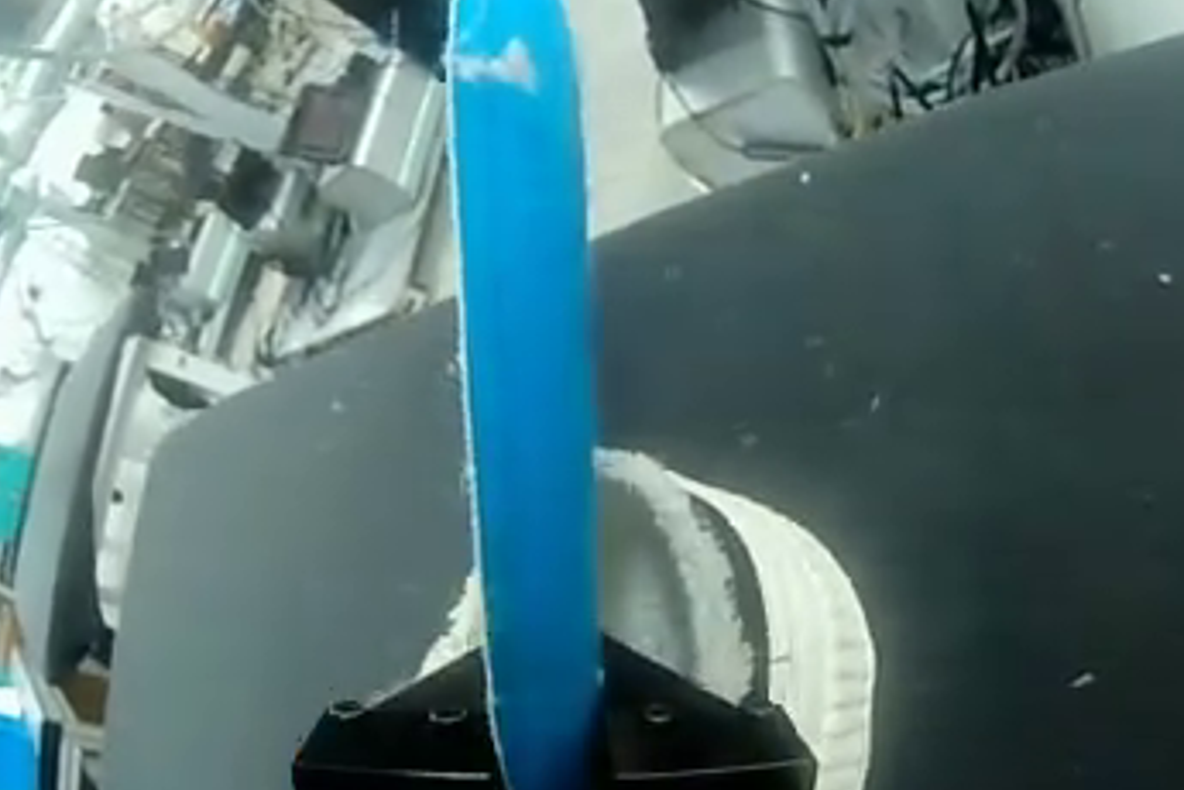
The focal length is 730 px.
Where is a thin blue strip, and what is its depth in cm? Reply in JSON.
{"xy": [509, 49], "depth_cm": 6.7}
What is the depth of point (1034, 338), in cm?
12.6
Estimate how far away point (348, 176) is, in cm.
172.2
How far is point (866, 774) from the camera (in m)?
0.118
